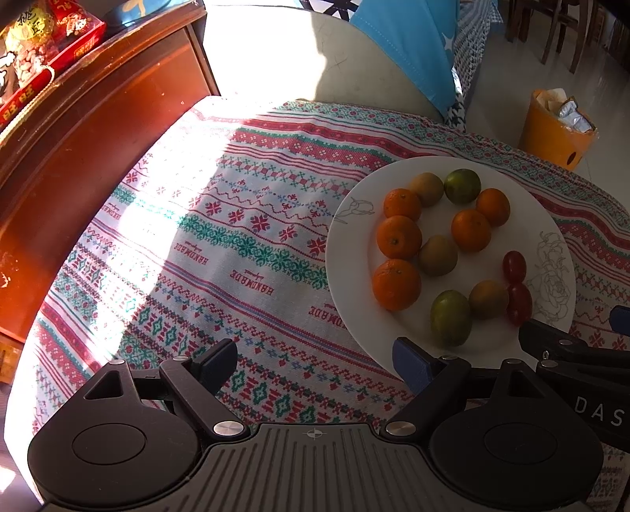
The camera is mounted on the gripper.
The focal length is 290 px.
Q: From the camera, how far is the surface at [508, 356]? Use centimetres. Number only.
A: 16.1
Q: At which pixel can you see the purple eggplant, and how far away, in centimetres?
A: can't see any purple eggplant
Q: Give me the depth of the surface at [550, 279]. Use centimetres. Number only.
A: 17.6
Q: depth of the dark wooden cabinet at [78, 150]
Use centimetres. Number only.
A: 21.9
